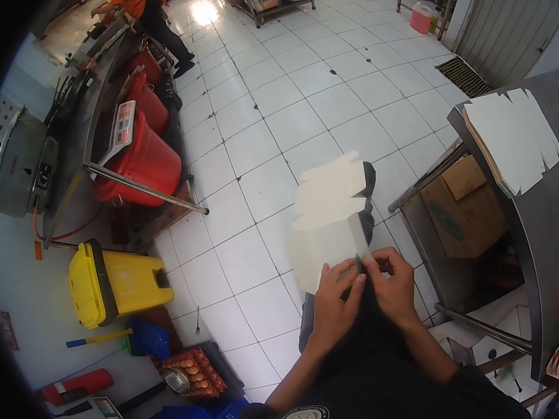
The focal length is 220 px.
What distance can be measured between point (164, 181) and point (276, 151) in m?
0.675

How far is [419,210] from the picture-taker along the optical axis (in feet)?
2.618

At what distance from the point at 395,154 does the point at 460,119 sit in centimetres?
87.3

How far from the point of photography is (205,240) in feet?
4.058

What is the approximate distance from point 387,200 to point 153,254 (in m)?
1.568

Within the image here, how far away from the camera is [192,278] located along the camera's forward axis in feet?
4.031

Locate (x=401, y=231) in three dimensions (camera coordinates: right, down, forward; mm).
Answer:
(597, 110, 929)

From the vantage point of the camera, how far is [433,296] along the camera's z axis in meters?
0.819

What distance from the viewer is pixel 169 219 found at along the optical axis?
47.54 inches

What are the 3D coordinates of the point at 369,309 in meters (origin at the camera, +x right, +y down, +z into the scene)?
(0.191, 0.222, 0.401)

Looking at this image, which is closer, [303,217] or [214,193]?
[303,217]

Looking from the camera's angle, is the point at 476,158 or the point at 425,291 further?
the point at 425,291

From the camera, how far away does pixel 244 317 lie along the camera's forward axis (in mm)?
1084

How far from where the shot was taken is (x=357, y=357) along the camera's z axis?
36.4cm

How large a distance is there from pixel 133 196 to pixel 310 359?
127.1cm

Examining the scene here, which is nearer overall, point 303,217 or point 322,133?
point 303,217

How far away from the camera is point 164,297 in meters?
1.157

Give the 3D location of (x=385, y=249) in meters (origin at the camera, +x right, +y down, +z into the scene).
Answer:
(0.166, 0.065, 0.306)

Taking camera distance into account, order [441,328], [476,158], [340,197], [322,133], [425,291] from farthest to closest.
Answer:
1. [322,133]
2. [425,291]
3. [441,328]
4. [340,197]
5. [476,158]

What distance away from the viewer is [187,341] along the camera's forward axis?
1.140 meters

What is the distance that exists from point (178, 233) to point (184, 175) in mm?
378

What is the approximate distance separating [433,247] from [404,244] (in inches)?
6.62

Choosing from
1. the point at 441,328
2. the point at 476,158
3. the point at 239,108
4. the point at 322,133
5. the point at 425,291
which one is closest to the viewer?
the point at 476,158
